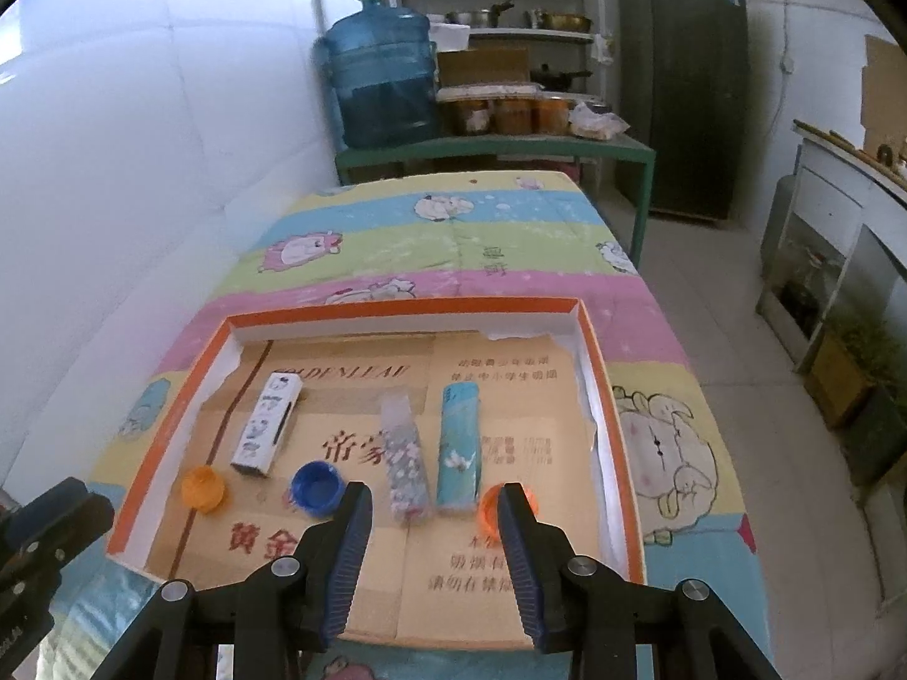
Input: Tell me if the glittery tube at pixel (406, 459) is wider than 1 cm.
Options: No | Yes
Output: Yes
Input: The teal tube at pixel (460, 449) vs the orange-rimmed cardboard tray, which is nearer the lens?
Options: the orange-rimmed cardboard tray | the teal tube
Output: the teal tube
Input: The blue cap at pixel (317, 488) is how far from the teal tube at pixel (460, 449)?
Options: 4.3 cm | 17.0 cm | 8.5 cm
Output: 8.5 cm
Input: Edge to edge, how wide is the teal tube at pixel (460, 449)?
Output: 2.3 cm
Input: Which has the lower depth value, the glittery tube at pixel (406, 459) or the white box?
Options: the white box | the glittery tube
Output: the glittery tube
